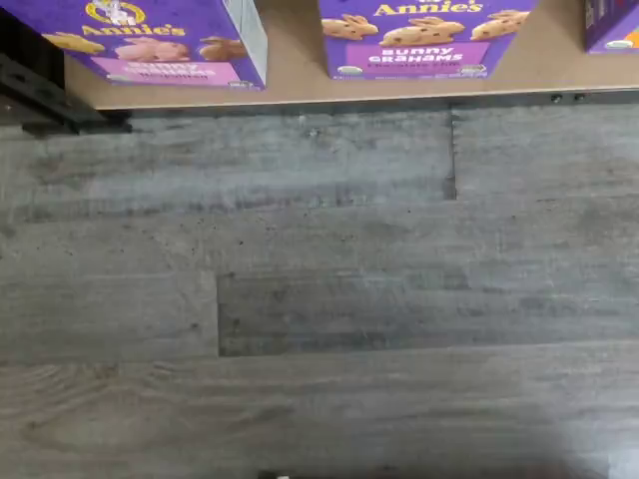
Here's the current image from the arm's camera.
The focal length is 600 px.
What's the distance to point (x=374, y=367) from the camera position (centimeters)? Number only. 58.2
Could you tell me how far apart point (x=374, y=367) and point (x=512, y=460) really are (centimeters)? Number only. 15.4
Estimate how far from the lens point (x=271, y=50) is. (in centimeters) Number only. 53.4
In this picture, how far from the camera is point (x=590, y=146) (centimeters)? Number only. 58.4
